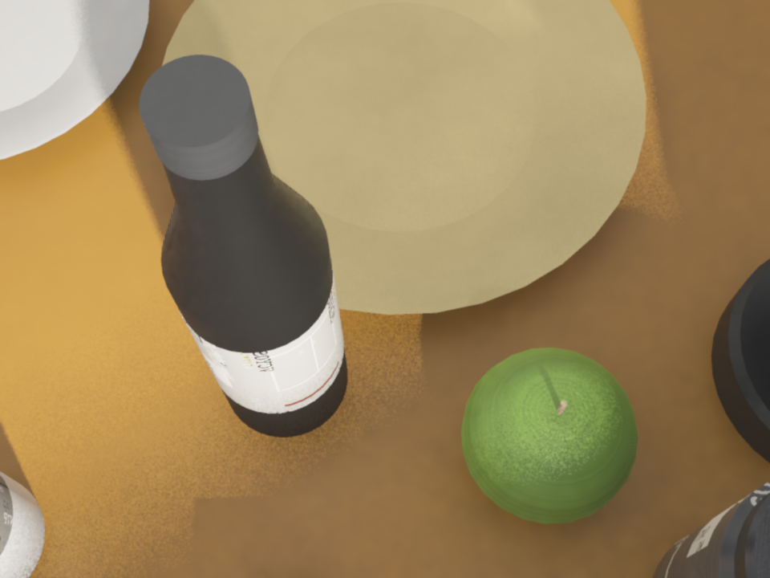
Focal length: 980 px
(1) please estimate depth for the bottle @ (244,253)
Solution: 312 mm
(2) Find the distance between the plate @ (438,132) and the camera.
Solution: 526 mm
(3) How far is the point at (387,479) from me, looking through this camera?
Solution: 454 mm
